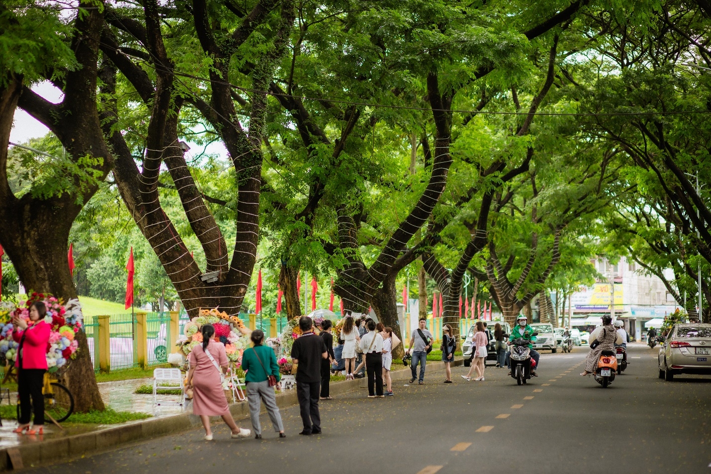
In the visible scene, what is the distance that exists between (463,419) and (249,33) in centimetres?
957

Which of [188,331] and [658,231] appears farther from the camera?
[658,231]

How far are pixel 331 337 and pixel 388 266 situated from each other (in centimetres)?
744

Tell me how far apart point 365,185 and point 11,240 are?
12893 mm

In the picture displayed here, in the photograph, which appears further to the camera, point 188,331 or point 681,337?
point 681,337

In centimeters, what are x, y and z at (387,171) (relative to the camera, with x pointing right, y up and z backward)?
(95, 195, -2394)

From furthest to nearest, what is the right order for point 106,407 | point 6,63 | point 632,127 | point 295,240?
1. point 632,127
2. point 295,240
3. point 106,407
4. point 6,63

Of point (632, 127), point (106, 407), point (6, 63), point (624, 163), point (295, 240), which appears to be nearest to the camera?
point (6, 63)

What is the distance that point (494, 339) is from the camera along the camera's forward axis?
33.4 meters

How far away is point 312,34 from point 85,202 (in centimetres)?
798

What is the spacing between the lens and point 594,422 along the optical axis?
39.9ft

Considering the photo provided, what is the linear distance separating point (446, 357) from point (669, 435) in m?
12.4

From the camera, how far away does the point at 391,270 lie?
26234 mm

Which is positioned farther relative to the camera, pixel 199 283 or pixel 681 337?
pixel 681 337

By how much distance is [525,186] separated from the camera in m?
39.3

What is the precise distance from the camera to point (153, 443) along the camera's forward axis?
10727 mm

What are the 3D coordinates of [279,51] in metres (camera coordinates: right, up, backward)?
(-1.72, 4.17, -18.17)

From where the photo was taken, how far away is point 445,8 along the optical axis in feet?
58.7

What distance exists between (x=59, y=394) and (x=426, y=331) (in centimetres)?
1095

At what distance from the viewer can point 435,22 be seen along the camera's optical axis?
18328 mm

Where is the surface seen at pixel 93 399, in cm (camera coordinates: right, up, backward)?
(-396, -246, -1220)

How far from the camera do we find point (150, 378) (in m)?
21.8

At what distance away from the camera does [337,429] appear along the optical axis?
1158 centimetres
